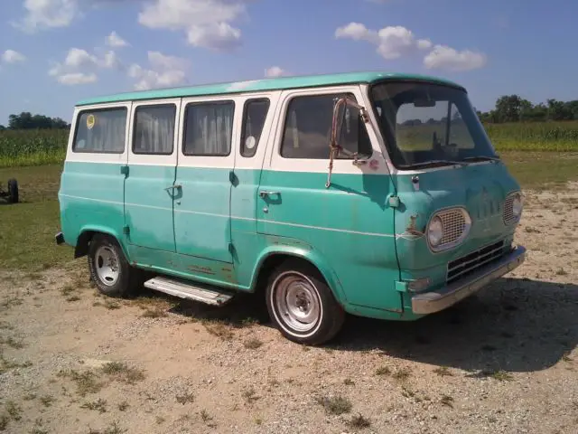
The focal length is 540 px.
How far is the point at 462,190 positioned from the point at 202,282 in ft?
9.37

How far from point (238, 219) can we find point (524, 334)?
288 centimetres

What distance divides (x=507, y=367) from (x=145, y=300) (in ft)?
13.9

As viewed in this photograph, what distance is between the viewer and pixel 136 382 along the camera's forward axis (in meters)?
4.48

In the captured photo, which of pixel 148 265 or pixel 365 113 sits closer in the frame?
pixel 365 113

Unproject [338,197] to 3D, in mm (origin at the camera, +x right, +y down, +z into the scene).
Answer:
(406, -160, 4422)

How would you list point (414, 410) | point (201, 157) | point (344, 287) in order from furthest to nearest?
point (201, 157) → point (344, 287) → point (414, 410)

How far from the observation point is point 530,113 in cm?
6525

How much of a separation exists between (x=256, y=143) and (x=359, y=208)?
1.30 meters

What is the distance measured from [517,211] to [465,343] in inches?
56.1

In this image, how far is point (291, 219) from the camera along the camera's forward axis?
472cm

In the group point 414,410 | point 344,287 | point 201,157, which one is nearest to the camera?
point 414,410

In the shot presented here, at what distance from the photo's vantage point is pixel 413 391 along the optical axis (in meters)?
4.07

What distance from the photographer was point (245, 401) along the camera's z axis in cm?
407

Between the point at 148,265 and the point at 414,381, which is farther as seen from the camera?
the point at 148,265

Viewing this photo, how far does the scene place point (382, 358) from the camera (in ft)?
15.3

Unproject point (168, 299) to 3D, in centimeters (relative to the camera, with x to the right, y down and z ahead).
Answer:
(-150, 103, 666)

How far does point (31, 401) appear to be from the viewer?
13.9 ft

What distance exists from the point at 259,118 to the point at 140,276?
286 centimetres

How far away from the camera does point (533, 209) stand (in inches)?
454

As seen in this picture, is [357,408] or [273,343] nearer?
[357,408]

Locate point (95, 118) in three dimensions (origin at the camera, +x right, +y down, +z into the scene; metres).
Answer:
(-2.44, -1.23, 6.74)

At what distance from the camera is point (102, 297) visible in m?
6.86
